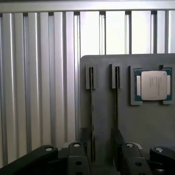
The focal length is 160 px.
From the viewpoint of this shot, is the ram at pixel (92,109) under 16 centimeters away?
no
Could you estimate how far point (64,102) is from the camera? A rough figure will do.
26 centimeters
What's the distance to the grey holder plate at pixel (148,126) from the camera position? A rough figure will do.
25 centimeters
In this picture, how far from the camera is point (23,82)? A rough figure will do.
26 centimeters
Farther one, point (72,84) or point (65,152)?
point (72,84)
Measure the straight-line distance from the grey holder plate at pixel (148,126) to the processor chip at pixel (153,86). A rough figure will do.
6 centimeters
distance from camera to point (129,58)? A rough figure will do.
25 centimeters
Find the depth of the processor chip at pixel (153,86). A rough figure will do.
23 centimeters
